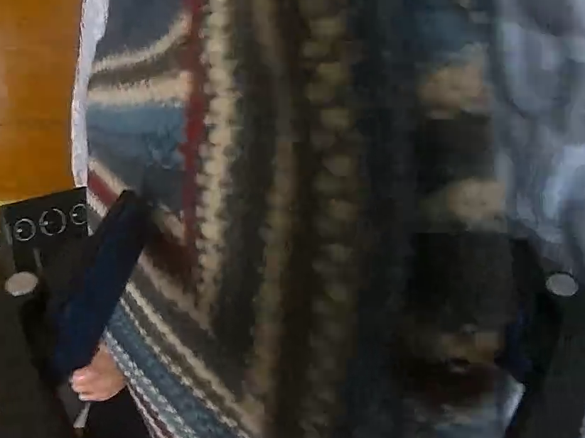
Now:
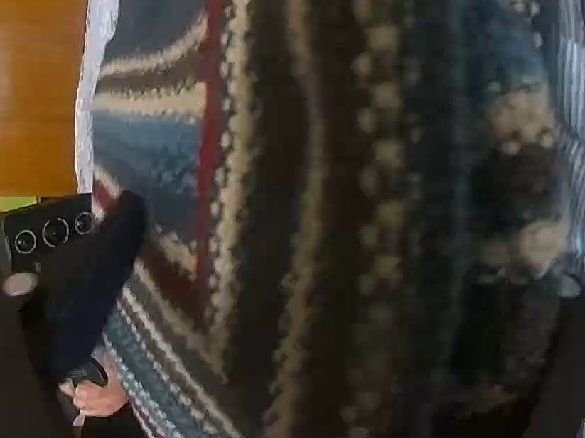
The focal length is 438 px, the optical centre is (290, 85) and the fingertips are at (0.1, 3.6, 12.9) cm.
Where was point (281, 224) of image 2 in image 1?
[257, 185]
